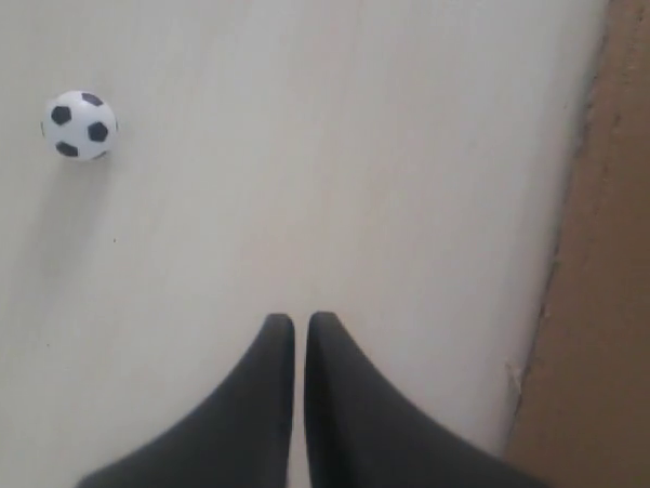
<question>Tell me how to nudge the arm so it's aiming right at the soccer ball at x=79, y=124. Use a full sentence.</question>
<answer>Relative to where the gripper currently aims, the soccer ball at x=79, y=124 lies 107 mm left and 32 mm up.</answer>
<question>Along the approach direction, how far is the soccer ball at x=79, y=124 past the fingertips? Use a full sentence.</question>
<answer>To be level with the soccer ball at x=79, y=124, the gripper must still advance 156 mm.</answer>
